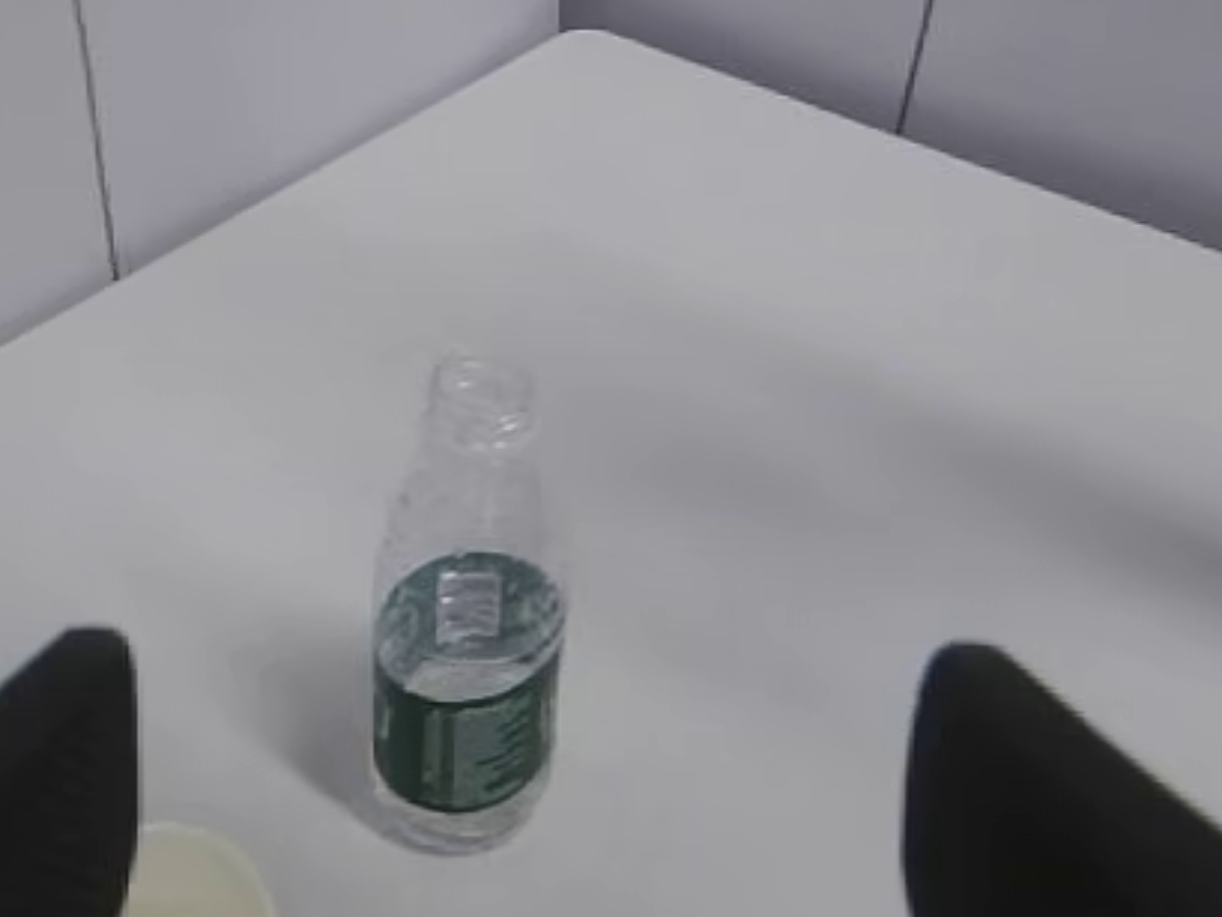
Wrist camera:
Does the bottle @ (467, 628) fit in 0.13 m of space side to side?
yes
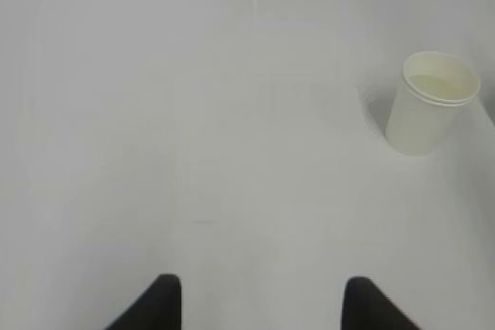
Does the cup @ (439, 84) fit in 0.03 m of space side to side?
no
